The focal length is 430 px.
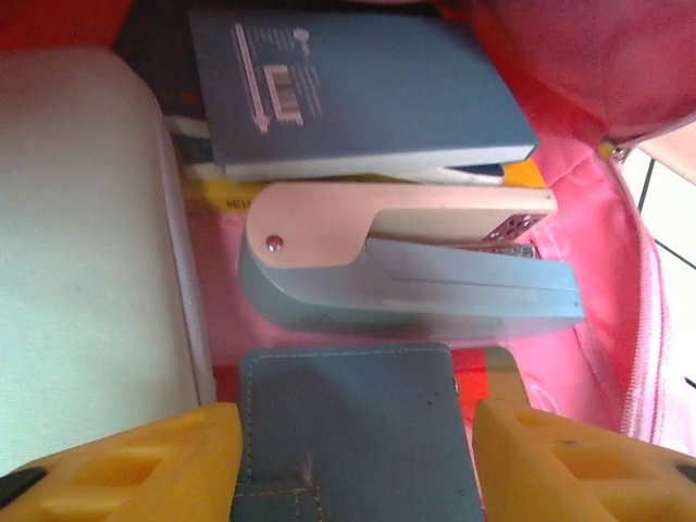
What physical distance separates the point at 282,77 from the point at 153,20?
7.0 cm

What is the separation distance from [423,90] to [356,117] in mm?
42

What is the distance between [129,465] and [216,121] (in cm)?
12.8

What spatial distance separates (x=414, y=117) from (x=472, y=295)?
0.082m

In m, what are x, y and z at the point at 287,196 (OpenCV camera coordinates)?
(-0.022, -0.025, 0.156)

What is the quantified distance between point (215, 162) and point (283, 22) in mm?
90

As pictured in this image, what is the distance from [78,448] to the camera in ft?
0.232

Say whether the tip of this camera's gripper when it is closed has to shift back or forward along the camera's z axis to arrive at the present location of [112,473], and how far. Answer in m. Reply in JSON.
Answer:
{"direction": "back", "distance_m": 0.022}

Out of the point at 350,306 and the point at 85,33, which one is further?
the point at 85,33

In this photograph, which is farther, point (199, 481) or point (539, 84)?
point (539, 84)

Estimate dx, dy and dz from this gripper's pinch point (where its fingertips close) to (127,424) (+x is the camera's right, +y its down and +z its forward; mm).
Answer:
(-56, 4, 11)

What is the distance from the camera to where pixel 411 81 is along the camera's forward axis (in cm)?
20.1

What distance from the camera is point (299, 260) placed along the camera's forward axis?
0.147m

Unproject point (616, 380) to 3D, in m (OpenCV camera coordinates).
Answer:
(0.119, 0.051, 0.189)

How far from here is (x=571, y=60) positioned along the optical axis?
0.210 metres

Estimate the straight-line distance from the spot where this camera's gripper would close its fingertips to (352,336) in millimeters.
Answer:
79

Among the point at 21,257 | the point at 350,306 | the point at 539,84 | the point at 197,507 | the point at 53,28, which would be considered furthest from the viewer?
the point at 539,84

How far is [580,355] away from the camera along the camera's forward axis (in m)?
0.202

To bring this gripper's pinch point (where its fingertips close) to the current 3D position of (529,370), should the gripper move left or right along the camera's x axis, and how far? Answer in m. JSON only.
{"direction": "right", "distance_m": 0.082}

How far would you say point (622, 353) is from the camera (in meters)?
0.188

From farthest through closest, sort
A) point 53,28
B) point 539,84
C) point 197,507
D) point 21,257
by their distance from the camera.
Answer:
1. point 539,84
2. point 53,28
3. point 21,257
4. point 197,507

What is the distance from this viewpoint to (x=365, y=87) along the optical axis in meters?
0.190

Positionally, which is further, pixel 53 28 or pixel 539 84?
pixel 539 84

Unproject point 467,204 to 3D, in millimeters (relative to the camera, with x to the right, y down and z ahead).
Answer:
(52, -26, 187)

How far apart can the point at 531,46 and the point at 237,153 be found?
0.172 meters

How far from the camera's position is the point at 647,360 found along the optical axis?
0.559ft

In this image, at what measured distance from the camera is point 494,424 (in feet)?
0.263
